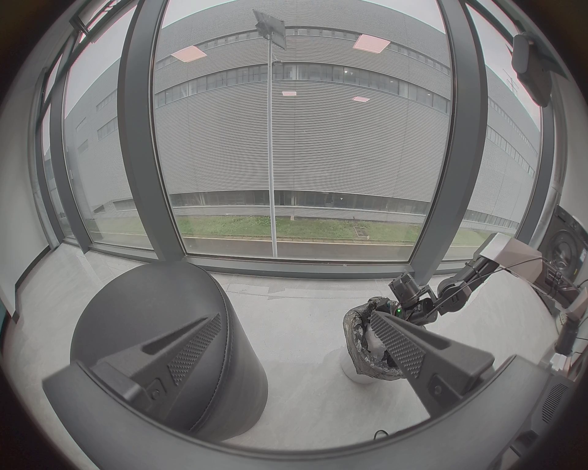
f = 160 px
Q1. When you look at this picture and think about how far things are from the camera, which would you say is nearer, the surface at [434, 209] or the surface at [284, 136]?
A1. Of the surface at [434, 209] and the surface at [284, 136], the shallower in depth is the surface at [284, 136].

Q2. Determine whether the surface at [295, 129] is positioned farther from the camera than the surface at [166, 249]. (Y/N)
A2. N.

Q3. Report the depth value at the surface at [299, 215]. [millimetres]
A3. The surface at [299, 215] is at a depth of 699 millimeters.

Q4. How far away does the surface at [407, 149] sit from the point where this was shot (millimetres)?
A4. Along the camera's viewing axis, the surface at [407, 149] is 513 millimeters out.

